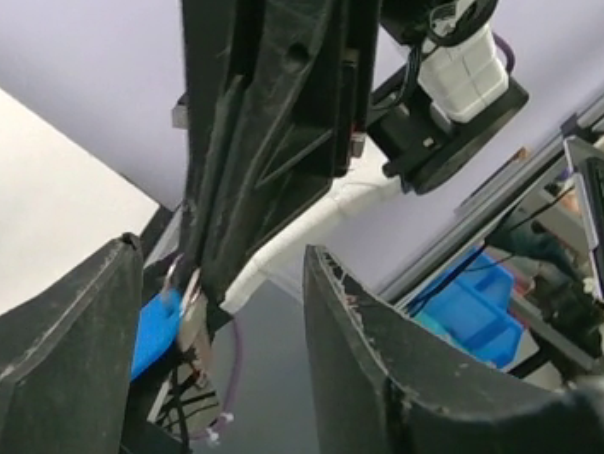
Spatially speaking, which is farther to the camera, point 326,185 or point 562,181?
point 562,181

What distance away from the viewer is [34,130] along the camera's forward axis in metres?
0.80

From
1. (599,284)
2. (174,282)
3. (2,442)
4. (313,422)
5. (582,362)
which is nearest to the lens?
(2,442)

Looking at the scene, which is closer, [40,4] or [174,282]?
[174,282]

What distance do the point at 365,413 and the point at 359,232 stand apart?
81.5 cm

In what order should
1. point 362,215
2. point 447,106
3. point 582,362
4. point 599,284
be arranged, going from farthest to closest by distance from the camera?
point 582,362
point 362,215
point 599,284
point 447,106

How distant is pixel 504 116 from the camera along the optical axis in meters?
0.56

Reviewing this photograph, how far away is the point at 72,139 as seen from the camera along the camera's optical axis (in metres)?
0.89

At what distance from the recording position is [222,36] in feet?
0.69

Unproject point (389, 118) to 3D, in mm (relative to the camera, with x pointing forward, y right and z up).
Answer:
(575, 74, 93)

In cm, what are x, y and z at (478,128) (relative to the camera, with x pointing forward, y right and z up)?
(56.0, 14.4, 8.1)

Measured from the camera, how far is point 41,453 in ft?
0.28

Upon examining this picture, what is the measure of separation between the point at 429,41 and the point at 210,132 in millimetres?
183

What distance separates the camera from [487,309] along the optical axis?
1.11 meters

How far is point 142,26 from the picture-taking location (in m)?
0.79

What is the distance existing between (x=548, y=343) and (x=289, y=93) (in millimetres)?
1367

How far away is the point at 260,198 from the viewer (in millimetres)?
223

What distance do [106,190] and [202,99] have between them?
0.64 m

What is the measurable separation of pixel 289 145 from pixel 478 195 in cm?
62.9

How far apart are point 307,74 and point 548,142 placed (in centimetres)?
63.0

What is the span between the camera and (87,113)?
86.3 cm

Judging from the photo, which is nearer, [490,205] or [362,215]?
[490,205]

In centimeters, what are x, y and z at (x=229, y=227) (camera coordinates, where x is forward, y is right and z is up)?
(20.6, -2.2, 0.0)
